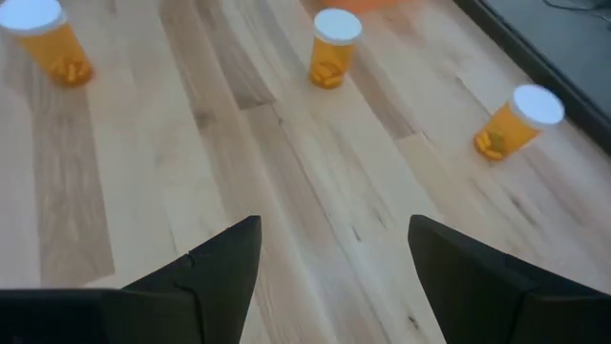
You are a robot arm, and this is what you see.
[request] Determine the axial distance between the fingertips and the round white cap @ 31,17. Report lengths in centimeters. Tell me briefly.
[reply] Roughly 17.7 cm ahead of the tips.
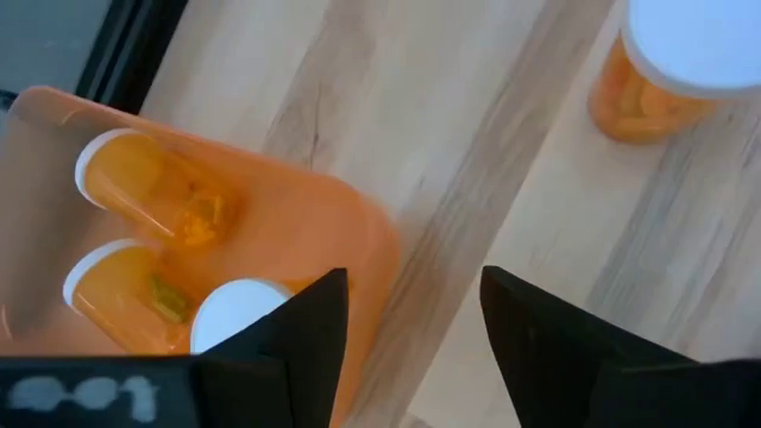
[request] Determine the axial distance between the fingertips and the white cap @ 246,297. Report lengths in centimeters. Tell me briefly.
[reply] Roughly 1.2 cm ahead of the tips.
